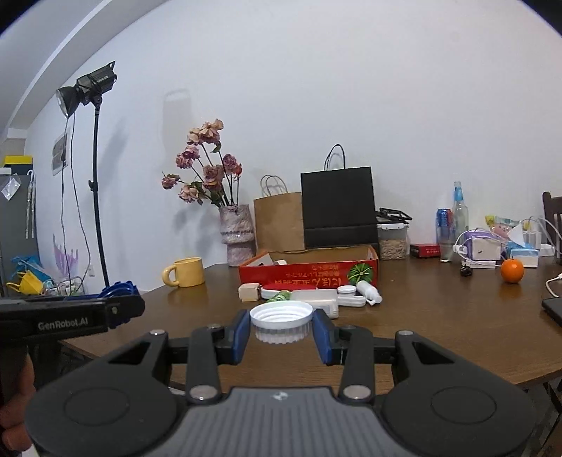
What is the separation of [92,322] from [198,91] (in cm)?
131.4

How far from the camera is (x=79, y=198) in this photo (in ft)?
4.86

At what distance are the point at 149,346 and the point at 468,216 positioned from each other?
1.09 meters

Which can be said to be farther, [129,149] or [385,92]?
[129,149]

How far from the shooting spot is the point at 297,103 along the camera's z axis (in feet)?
3.13

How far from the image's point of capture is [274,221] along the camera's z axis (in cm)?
100.8

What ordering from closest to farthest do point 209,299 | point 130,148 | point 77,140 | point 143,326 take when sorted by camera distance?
point 143,326 → point 209,299 → point 130,148 → point 77,140

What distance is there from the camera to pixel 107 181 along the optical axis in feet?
4.44

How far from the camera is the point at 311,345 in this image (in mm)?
359

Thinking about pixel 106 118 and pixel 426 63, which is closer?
pixel 426 63

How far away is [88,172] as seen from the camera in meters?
1.41

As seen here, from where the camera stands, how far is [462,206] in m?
0.79

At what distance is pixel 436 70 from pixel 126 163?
5.474 ft

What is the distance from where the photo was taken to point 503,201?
29.91 inches

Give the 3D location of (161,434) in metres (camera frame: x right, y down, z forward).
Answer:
(-0.024, 0.036, 0.039)

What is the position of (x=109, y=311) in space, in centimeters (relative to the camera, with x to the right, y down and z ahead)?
(-11.0, 3.7, 13.8)

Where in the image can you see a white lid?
(281,321)

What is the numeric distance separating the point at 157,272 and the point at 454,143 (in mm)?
1549
